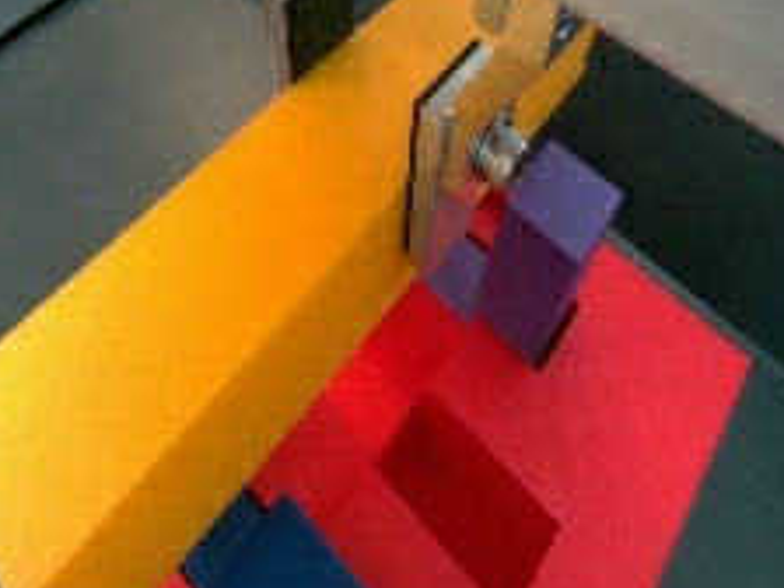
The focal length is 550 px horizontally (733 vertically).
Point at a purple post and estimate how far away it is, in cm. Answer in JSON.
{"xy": [554, 222], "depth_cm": 18.3}
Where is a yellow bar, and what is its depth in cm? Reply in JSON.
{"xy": [103, 435], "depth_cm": 9.3}
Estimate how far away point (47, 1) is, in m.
0.394
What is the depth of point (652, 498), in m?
0.200
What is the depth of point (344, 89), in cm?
13.5
